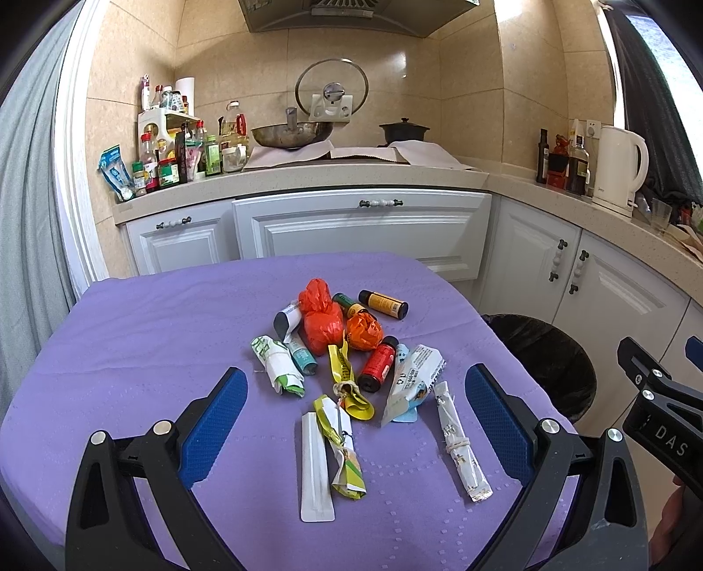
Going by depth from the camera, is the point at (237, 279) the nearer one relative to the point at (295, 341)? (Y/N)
N

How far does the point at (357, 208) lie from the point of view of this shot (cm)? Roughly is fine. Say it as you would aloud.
seventy centimetres

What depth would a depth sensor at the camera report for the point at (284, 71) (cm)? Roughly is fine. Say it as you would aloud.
eighty-nine centimetres

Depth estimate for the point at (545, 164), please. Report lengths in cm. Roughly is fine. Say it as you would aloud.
seventy-eight centimetres

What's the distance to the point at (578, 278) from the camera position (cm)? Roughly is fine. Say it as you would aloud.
forty-nine centimetres

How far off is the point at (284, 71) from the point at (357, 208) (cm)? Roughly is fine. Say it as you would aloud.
eighty-nine centimetres

